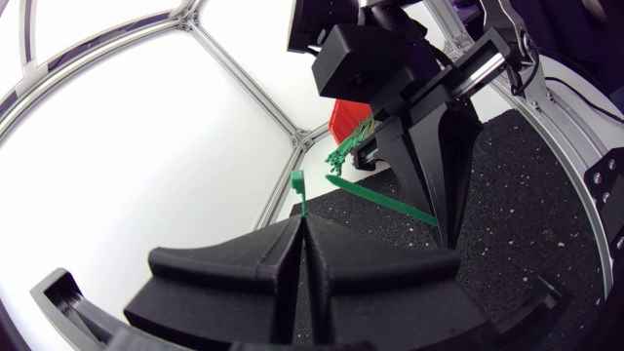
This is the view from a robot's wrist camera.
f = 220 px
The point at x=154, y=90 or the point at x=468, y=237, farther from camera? point at x=154, y=90
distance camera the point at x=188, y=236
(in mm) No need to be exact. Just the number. 480
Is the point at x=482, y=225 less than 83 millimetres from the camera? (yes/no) No.
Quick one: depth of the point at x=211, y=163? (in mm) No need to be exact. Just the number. 615
